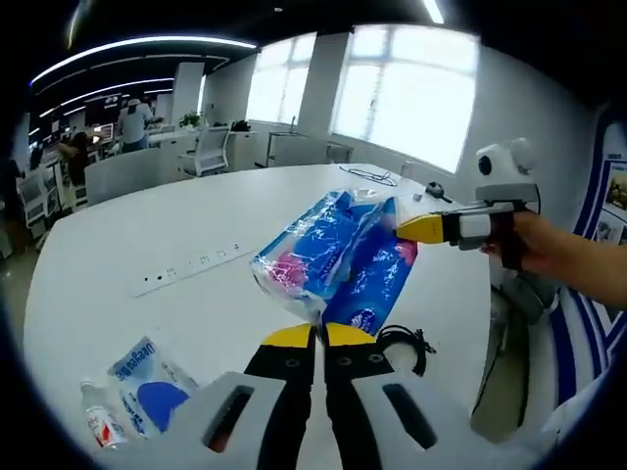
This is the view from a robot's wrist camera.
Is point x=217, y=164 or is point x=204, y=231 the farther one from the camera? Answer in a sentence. I'd go with point x=217, y=164.
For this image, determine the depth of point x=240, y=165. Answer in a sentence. It's about 10.0 feet away.
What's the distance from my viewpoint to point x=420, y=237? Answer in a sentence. It's 0.6 feet away.
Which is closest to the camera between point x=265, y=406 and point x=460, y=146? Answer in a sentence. The nearer one is point x=265, y=406.
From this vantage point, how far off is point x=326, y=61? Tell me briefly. Roughly 7.3 feet from the viewpoint.
